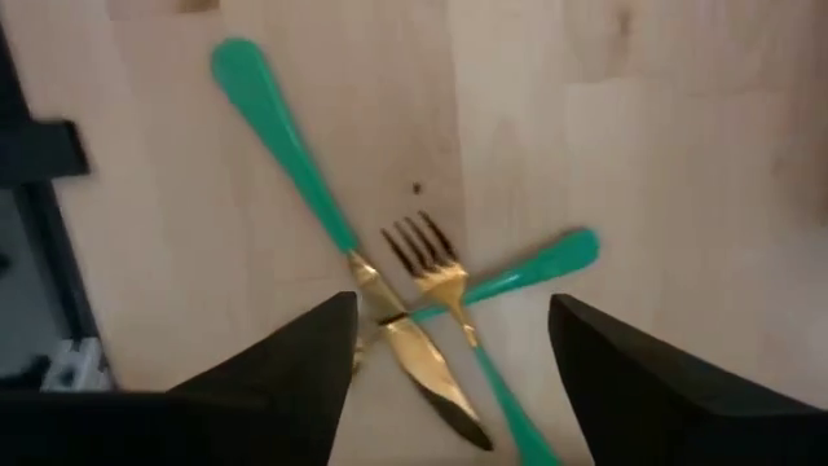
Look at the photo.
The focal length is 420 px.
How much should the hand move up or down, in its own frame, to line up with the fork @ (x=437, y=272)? Down: 2.9cm
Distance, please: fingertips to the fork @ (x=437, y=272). 8.6cm
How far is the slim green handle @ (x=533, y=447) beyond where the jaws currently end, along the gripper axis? 6.6cm
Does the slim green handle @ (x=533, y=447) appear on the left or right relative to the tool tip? Right
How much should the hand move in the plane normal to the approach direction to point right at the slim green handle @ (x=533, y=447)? Right: 5.0cm / down: 12.1cm
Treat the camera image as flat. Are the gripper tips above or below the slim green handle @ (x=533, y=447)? Above
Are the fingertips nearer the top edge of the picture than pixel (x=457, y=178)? No
